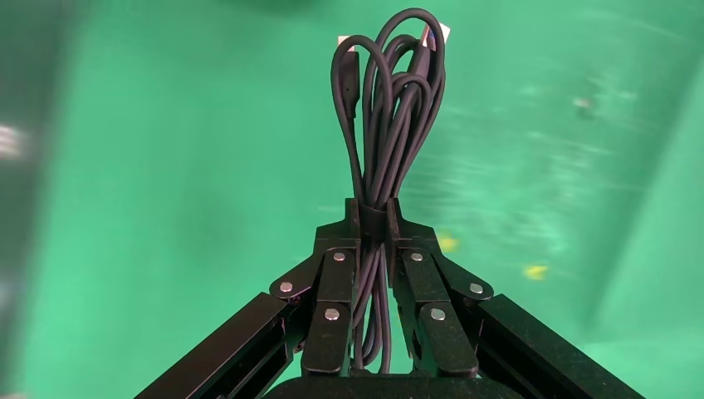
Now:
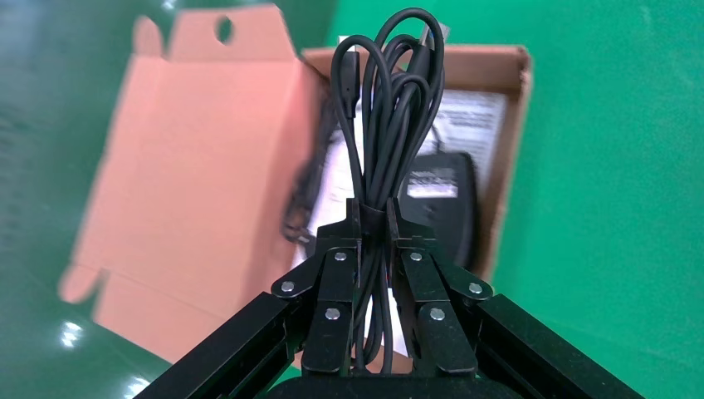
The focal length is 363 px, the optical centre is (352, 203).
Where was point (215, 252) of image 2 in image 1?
out of view
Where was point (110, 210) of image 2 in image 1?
out of view
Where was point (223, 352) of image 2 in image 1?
on the gripper
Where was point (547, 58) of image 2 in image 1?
out of view
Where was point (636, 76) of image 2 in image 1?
out of view
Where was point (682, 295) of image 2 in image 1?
out of view
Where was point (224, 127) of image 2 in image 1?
out of view
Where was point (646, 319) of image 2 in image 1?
out of view
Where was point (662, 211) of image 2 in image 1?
out of view
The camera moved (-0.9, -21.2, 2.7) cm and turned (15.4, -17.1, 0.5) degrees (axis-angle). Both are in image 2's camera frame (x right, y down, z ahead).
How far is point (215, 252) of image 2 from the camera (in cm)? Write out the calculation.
Match in image 1: out of view, so can't triangulate
Depth ≈ 32.4 cm
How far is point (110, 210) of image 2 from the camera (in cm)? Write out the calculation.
Match in image 1: out of view, so can't triangulate
Depth ≈ 41.1 cm
